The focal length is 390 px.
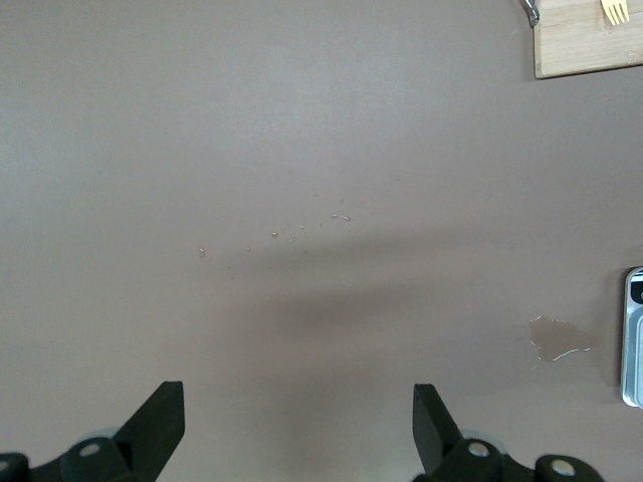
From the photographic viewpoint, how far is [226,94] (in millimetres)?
493

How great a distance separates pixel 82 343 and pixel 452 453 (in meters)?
0.621

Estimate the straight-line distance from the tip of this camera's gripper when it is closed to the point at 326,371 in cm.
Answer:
42.7

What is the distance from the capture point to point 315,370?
57.3 centimetres

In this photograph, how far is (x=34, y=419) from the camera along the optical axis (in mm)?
606

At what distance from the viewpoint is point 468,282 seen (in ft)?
1.766

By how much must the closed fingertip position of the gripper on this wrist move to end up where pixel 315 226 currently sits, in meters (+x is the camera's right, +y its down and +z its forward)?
(-0.001, -0.088, 0.362)

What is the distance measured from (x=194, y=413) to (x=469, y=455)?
58.5 centimetres

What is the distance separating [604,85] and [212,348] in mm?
626

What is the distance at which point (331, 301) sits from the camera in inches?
21.64

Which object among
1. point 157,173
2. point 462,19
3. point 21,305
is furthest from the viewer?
point 21,305

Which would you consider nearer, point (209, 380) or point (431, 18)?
point (431, 18)

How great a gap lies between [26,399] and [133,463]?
2.147ft

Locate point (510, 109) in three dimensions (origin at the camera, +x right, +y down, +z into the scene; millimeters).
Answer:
(235, -171, 487)

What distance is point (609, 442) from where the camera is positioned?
584 mm

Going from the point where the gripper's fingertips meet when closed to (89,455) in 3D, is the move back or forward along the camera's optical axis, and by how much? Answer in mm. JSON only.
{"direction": "back", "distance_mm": 62}

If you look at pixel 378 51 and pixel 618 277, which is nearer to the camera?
pixel 378 51

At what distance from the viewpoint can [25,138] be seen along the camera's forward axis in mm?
511

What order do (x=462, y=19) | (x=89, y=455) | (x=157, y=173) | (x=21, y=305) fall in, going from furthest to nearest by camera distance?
(x=21, y=305)
(x=157, y=173)
(x=462, y=19)
(x=89, y=455)

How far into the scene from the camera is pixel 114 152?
51.2cm

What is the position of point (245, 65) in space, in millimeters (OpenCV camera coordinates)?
(-99, -225, 484)

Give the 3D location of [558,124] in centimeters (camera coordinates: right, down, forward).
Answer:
(29.6, -15.4, 48.9)

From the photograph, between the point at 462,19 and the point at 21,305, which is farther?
the point at 21,305

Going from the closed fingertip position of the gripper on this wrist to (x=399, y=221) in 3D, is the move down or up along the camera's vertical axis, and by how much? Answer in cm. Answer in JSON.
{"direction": "up", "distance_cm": 9.4}

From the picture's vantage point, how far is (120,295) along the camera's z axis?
55.7 centimetres

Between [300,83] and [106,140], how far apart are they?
0.872 feet

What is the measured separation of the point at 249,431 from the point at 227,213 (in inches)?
13.38
